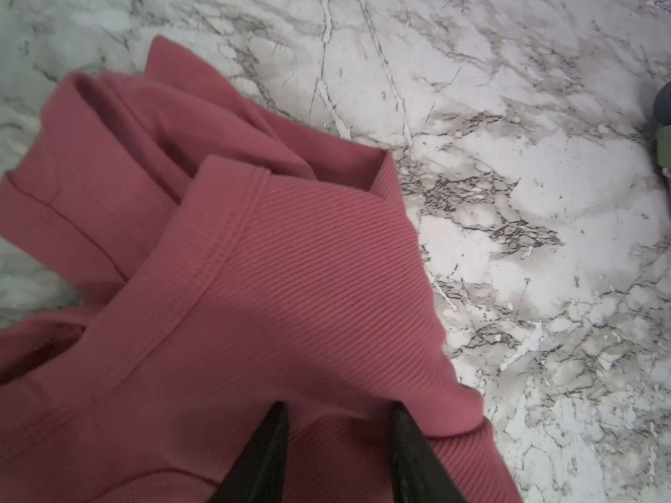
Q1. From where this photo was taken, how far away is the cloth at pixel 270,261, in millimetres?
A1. about 87 millimetres

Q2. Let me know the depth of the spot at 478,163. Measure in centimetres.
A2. about 21.6 centimetres

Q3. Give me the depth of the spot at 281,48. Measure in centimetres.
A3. about 19.2 centimetres

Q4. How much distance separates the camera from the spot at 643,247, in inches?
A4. about 9.6 inches

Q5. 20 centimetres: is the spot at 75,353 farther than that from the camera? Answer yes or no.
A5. no

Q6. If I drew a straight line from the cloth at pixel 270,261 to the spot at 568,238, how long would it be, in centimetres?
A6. about 24.5 centimetres

